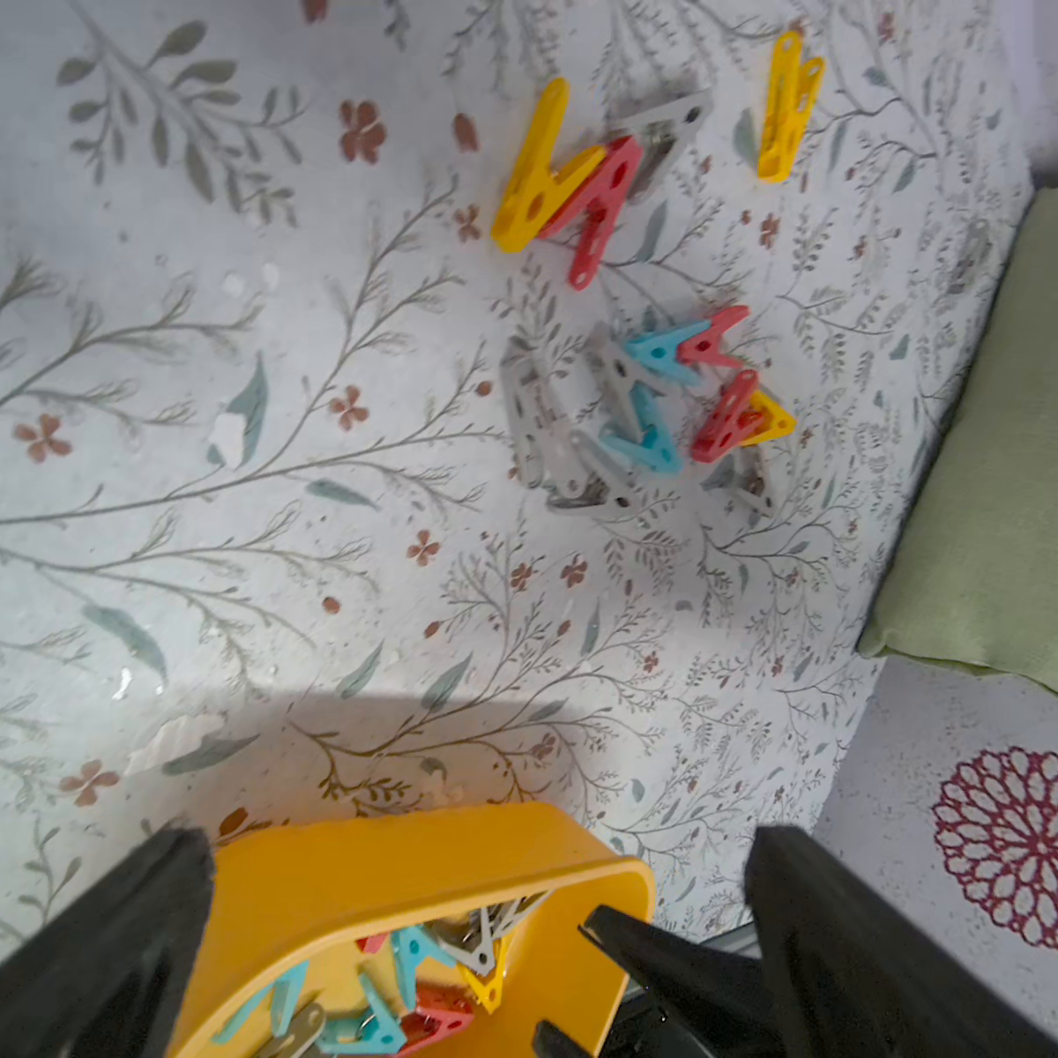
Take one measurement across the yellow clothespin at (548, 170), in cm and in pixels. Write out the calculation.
Real size ~ 2.6 cm
Edge pixels: (518, 159), (583, 183)
Size in the image = sqrt((583 - 518)**2 + (183 - 159)**2) = 69 px
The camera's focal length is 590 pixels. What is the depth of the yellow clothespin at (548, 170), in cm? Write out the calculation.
Depth = focal length * real size / size in the image = 590 * 2.6 / 69 = 22.2 cm
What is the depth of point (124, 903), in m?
0.074
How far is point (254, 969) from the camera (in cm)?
16.6
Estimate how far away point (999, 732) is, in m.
0.620
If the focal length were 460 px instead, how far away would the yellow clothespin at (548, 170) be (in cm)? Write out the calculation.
Depth = focal length * real size / size in the image = 460 * 2.6 / 69 = 17.3 cm
